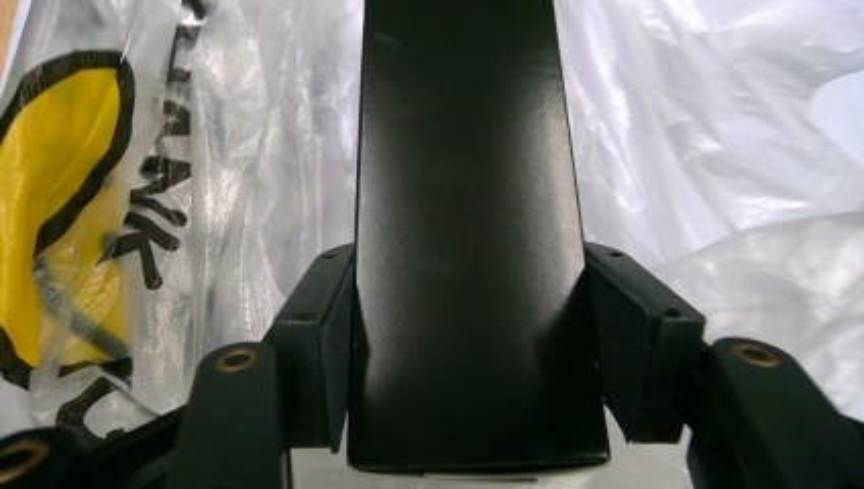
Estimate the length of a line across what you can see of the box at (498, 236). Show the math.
Physical size ≈ 4.7 cm
Endpoints: (355, 236), (581, 236)
Apparent size = 581 - 355 = 226 px
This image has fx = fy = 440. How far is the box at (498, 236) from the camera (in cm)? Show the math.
Distance = focal length * physical size / apparent size = 440 * 4.7 / 226 = 9.2 cm
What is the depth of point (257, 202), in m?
0.17
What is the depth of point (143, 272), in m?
0.15
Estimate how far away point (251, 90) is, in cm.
15.4
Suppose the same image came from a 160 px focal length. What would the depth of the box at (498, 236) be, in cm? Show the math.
Distance = focal length * physical size / apparent size = 160 * 4.7 / 226 = 3.3 cm
